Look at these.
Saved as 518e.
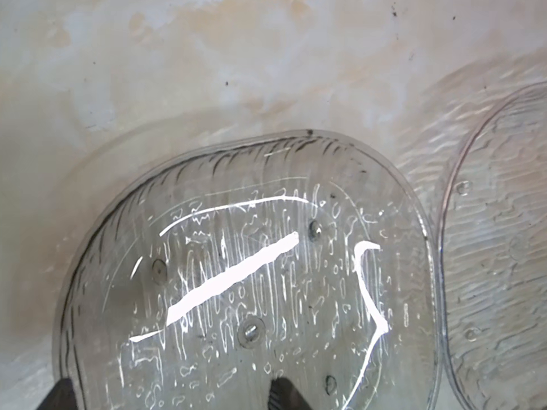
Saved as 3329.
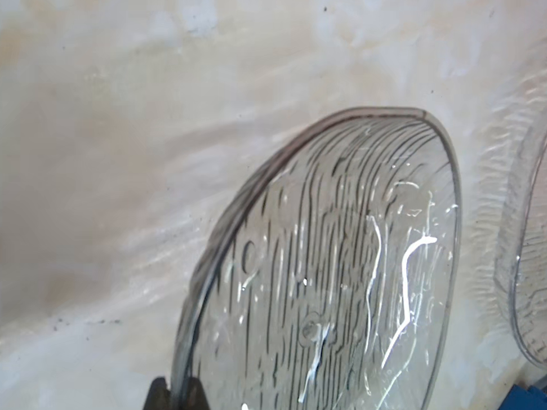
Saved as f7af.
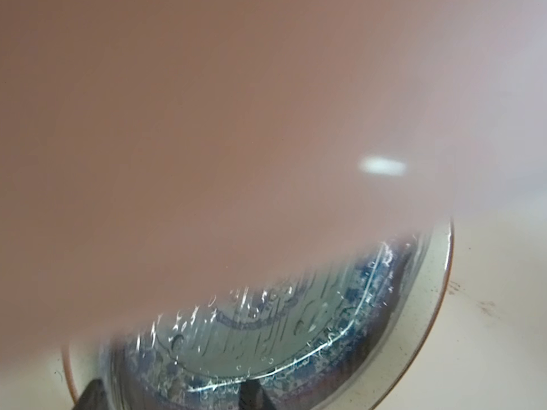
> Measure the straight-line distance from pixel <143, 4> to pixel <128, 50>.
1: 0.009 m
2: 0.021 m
2
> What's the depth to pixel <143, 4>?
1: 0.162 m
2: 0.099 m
1
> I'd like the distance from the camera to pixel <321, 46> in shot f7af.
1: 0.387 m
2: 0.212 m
2
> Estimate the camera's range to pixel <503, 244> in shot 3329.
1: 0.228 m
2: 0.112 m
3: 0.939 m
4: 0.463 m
1
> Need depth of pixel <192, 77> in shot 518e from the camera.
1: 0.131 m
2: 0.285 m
1
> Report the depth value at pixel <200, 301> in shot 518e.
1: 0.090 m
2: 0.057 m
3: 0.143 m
3
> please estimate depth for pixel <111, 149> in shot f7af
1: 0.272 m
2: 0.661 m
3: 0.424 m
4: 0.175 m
4
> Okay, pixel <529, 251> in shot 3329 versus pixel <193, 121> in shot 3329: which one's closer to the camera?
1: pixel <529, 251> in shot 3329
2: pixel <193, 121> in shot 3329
2
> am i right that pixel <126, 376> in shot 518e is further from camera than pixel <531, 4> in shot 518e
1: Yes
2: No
2
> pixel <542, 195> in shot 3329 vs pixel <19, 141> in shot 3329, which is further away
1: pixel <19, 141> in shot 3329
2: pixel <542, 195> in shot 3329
2
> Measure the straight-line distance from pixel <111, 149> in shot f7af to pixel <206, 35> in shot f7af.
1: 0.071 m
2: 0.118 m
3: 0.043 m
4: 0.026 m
1
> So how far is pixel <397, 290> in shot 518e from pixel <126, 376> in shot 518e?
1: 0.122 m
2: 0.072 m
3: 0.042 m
1
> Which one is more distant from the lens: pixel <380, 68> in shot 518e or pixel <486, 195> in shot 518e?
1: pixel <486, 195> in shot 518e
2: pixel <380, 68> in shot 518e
1
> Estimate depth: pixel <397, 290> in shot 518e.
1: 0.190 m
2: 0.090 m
1
